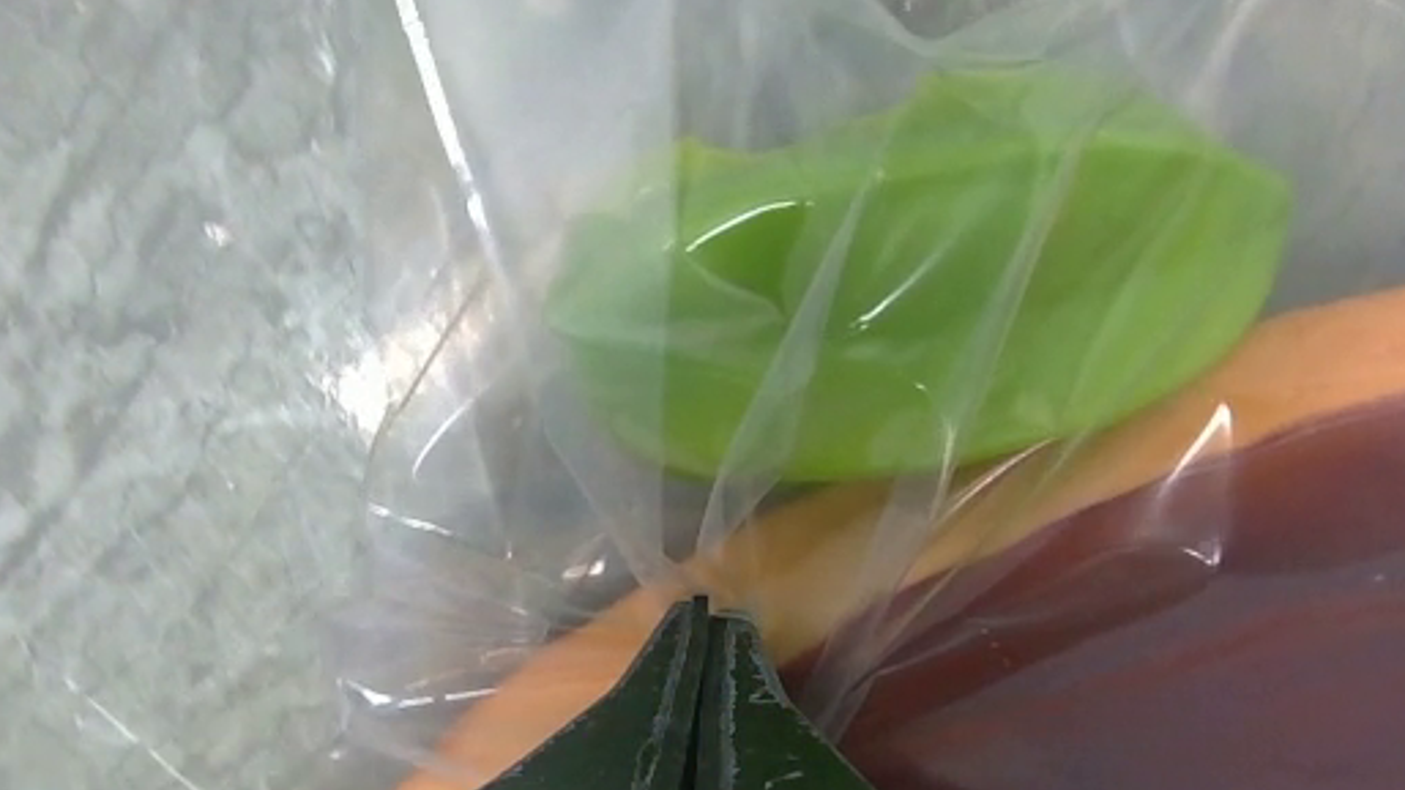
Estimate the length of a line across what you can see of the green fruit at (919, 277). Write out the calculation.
Actual span ≈ 10.7 cm
Edges: (574, 370), (1279, 182)
Apparent span = √((1279 - 574)² + (370 - 182)²) = 730 px
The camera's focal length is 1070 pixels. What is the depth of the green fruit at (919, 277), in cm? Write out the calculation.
Distance from the camera = focal length × actual span / apparent span = 1070 × 10.7 / 730 = 15.7 cm
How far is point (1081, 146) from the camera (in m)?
0.15
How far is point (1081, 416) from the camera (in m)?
0.16
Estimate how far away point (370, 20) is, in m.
0.16
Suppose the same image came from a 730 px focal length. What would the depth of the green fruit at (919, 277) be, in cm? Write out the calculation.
Distance from the camera = focal length × actual span / apparent span = 730 × 10.7 / 730 = 10.7 cm
